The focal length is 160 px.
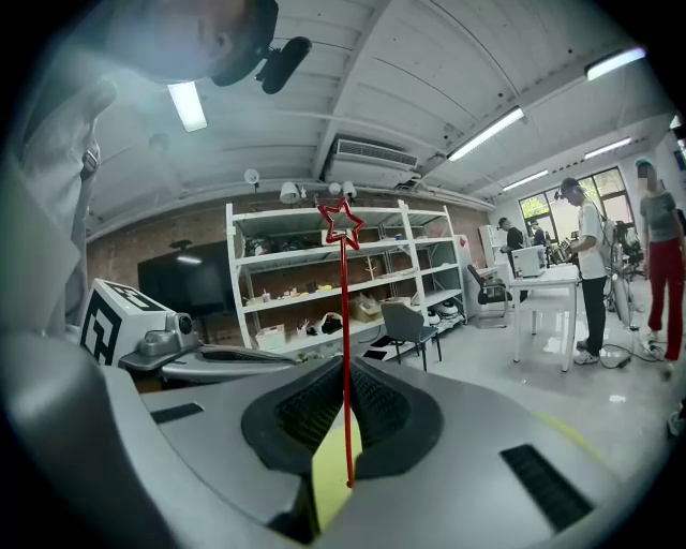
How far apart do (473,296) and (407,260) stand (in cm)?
150.7

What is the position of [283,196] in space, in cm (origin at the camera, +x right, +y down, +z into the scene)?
(-68.9, -86.9, 162.2)

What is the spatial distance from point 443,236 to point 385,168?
64.29 inches

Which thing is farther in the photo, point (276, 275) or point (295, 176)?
point (295, 176)

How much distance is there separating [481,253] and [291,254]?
17.912 feet

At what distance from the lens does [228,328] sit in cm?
178.7

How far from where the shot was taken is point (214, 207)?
6.069 ft

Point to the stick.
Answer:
(345, 343)

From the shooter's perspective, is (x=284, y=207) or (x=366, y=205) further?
(x=366, y=205)

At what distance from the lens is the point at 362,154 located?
185.2 cm

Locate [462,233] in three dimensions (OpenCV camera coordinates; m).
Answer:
(3.191, -1.153, 3.796)

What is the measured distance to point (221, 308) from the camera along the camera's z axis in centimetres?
141.5

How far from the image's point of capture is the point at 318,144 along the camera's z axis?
1.790 m

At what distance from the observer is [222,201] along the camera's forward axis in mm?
1894

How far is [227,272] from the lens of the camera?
4.777 feet

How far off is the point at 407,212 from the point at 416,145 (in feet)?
4.101

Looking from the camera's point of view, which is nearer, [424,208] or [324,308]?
[324,308]

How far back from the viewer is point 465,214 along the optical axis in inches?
157.25
